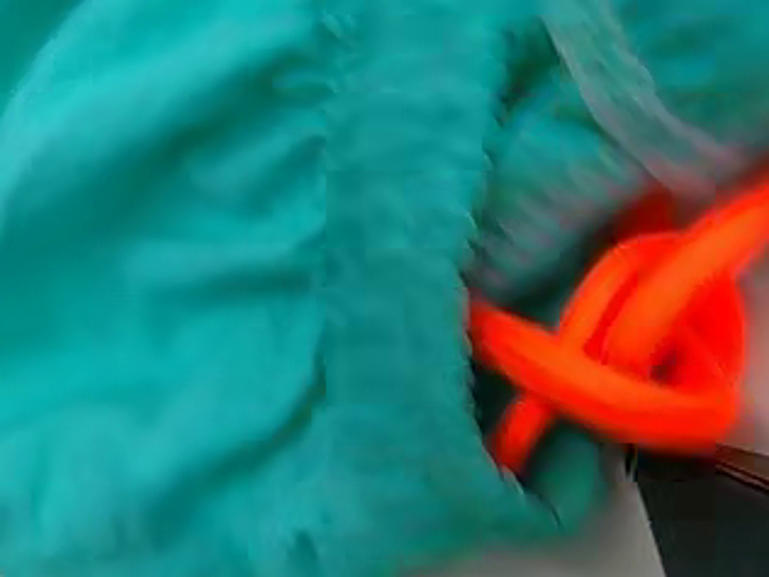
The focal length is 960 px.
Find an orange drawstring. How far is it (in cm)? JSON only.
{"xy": [641, 363], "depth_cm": 8.3}
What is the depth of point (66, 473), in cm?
14.9
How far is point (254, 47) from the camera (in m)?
0.116
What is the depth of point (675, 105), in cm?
7.9
